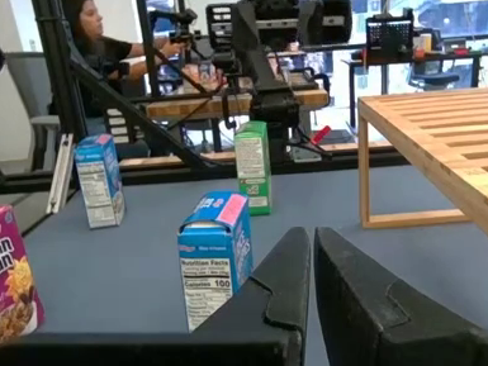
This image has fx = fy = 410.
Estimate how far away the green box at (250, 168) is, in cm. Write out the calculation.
Real size ≈ 4.4 cm
Edges: (238, 169), (269, 167)
Size in the image = sqrt((269 - 238)^2 + (169 - 167)^2) = 31 px
Depth = focal length * real size / size in the image = 410 * 4.4 / 31 = 58.2 cm
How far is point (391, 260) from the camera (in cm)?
44.7
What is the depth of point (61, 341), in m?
0.034
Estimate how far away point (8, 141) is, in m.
3.718
